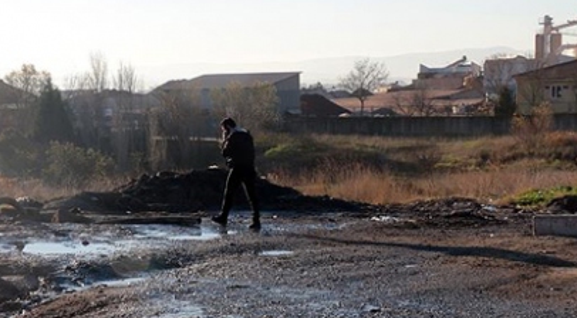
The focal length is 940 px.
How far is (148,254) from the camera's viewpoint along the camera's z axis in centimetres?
1180

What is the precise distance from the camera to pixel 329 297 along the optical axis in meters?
9.23

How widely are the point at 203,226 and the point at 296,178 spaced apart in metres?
14.6

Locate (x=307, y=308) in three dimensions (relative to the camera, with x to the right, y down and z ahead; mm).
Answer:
(179, 1393, 8759)

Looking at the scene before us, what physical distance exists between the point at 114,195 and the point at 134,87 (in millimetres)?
50825

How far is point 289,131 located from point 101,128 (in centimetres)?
1191

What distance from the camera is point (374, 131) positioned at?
5880 cm

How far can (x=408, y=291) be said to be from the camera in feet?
30.9

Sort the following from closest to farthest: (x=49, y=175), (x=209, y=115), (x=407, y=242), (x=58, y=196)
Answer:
(x=407, y=242), (x=58, y=196), (x=49, y=175), (x=209, y=115)

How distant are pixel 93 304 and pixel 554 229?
6950 millimetres

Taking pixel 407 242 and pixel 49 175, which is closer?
pixel 407 242

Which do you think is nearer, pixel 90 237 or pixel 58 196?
pixel 90 237

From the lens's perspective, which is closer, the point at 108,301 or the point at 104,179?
the point at 108,301

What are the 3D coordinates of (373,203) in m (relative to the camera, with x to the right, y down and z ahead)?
(1.81, 0.96, 20.11)

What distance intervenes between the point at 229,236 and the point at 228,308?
15.6 feet

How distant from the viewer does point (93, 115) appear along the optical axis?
62455mm

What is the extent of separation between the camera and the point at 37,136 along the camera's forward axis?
57.1 meters

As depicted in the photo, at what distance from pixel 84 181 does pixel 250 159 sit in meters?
22.5

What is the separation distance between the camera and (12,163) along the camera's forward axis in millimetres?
50092

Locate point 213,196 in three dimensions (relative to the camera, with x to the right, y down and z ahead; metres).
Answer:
(-1.48, 0.75, 18.83)

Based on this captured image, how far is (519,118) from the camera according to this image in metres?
50.5

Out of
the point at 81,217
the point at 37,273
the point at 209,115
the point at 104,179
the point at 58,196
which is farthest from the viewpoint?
the point at 209,115

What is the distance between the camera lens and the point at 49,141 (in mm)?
56276
